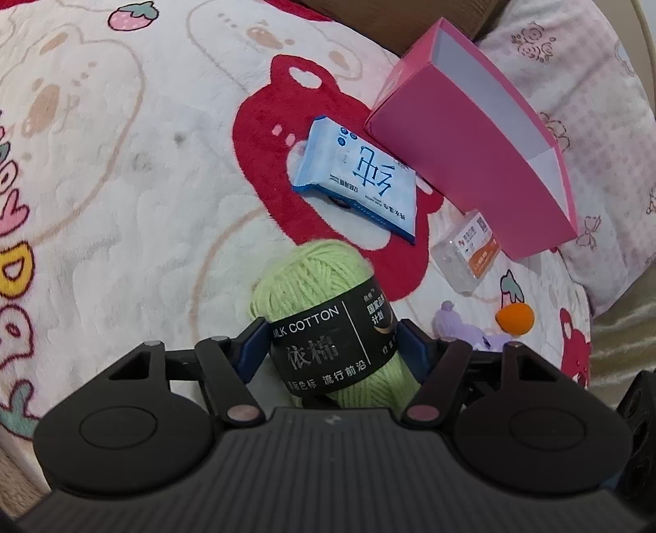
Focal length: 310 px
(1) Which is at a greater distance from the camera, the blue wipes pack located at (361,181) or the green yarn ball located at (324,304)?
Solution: The blue wipes pack is further.
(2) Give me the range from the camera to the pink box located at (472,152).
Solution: The depth is 273 mm.
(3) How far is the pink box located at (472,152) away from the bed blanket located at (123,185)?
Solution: Around 303 mm, point to point.
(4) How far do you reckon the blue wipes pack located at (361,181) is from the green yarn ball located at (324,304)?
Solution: approx 140 mm
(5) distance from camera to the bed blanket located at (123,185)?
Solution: Close to 162 mm.
